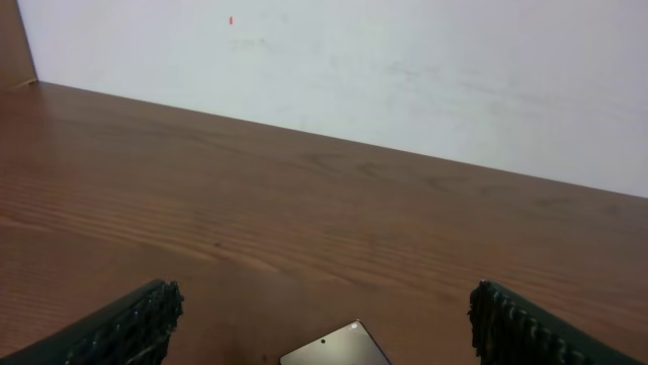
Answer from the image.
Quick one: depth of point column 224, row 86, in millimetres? 581 millimetres, roughly.
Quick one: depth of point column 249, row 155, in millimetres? 503 millimetres, roughly.
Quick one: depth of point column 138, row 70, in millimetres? 572 millimetres, roughly.
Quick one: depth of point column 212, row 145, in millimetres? 507 millimetres, roughly.
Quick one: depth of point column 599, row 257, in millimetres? 445 millimetres, roughly.
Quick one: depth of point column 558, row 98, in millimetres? 568 millimetres, roughly.
